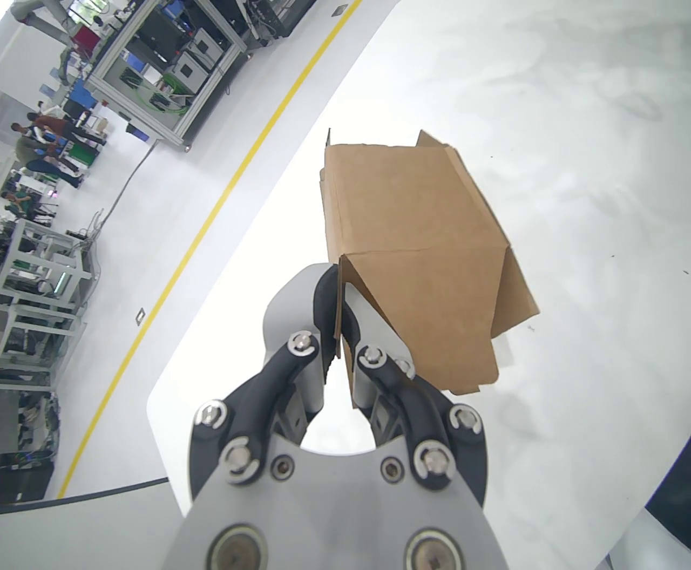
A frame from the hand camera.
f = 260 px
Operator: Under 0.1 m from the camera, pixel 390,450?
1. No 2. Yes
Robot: 2.
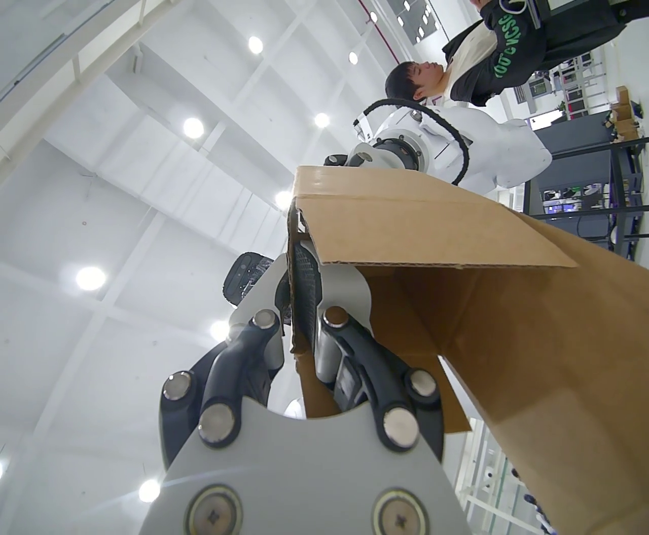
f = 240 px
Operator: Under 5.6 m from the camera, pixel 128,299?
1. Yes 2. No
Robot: 1.
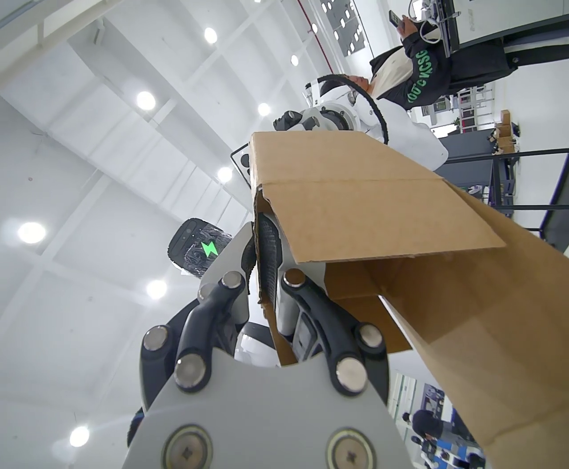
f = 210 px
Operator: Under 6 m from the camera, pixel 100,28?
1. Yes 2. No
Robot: 1.
